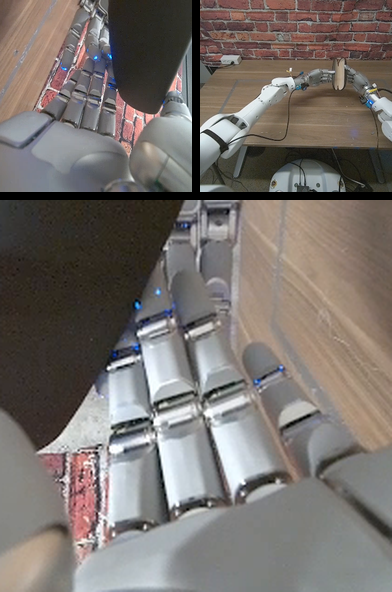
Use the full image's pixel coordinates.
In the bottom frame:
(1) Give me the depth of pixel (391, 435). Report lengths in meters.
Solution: ~0.304 meters
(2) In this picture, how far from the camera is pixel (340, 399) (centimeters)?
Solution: ~37.0 centimeters
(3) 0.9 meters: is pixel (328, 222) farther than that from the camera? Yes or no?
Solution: no
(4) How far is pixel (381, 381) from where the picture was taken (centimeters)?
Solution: ~31.1 centimeters
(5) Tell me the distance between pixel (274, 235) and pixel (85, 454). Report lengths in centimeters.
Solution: ~53.1 centimeters
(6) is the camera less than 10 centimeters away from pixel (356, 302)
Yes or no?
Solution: no
